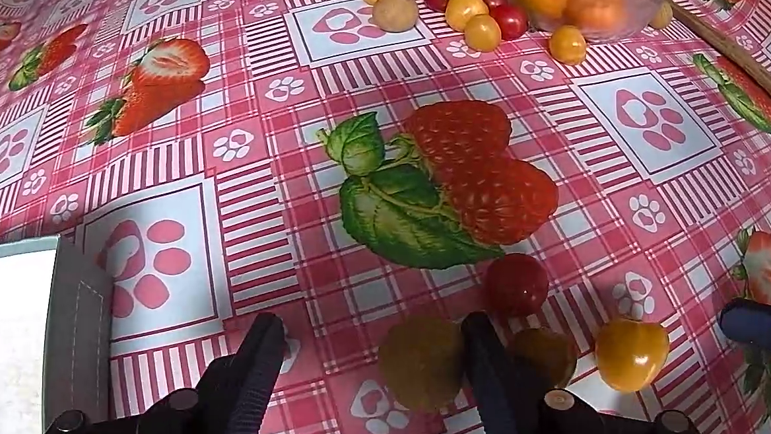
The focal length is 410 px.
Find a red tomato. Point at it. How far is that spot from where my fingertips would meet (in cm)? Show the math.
Where the fingertips would meet: at (370, 322), depth ≈ 13.1 cm
Red tomato: at (517, 285), depth ≈ 11.7 cm
Forward = object depth - fingertip depth = 11.7 - 13.1 = -1.4 cm
Right of the fingertips ≈ 4.5 cm
Down from the fingertips ≈ -1.4 cm
Distance = √(forward² + right² + down²) = √((-1.4)² + 4.5² + (-1.4)²) = 4.9 cm
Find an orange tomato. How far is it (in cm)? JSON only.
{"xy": [632, 354], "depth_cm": 9.7}
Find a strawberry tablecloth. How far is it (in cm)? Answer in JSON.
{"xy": [262, 82], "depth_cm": 19.7}
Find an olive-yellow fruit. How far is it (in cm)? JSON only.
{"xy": [422, 372], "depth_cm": 10.5}
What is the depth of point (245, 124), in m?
0.181
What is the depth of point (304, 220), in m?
0.152
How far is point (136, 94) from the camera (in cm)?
20.1
